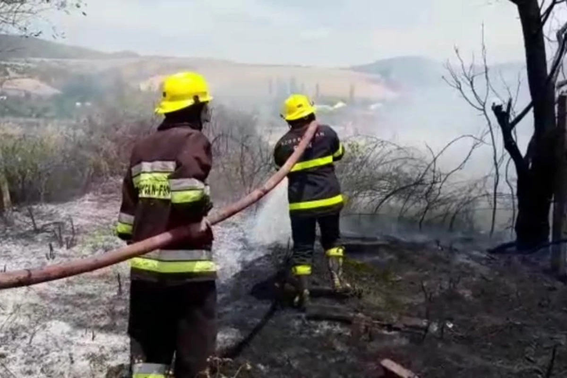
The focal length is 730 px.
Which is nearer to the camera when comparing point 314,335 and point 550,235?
point 314,335

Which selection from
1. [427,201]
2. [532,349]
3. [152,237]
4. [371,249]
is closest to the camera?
[152,237]

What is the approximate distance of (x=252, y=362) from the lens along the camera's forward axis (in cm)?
446

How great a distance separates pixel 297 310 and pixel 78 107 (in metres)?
9.58

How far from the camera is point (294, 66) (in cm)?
1717

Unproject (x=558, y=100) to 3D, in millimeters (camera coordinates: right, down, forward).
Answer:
(2358, -760, 6234)

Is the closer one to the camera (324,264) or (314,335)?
(314,335)

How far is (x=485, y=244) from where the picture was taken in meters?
7.78

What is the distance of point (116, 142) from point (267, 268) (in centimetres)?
507

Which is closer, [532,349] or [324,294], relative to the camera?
[532,349]

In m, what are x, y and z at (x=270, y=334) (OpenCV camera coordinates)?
(-0.09, 0.99, 4.94)

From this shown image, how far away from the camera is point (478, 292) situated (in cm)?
590

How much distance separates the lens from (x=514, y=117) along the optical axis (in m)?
7.52

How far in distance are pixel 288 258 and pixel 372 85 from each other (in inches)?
399

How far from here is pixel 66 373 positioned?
424 centimetres

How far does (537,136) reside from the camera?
6.89 metres

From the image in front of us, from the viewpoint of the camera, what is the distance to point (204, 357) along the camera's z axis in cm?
376

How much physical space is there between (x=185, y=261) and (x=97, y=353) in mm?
1267

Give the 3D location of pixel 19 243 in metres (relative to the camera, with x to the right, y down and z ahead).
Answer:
(-2.55, 0.52, 7.02)

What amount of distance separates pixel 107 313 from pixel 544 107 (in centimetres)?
436

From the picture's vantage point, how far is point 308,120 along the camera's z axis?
5840mm

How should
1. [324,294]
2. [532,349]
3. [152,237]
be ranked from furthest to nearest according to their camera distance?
[324,294]
[532,349]
[152,237]

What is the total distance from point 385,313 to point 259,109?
844 cm
